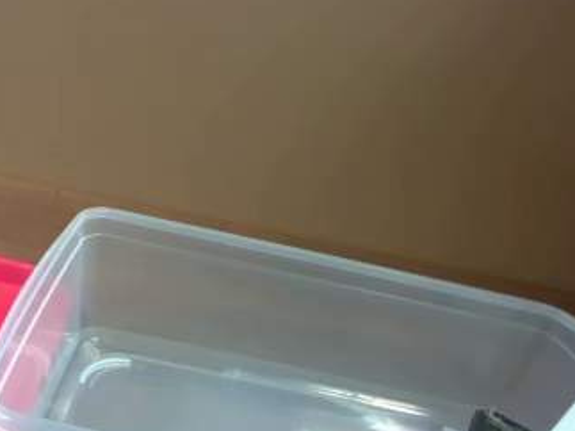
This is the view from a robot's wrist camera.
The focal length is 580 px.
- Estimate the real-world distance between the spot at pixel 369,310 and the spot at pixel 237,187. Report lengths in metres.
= 0.279
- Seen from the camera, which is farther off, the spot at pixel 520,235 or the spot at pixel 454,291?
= spot at pixel 520,235
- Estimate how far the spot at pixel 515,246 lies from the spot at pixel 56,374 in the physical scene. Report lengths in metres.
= 0.531
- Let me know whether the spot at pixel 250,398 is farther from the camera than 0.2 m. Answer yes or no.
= Yes
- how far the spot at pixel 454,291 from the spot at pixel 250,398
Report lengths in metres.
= 0.146
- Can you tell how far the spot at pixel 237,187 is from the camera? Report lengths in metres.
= 0.619
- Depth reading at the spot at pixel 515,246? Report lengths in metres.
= 0.685
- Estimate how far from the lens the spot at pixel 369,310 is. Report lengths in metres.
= 0.376
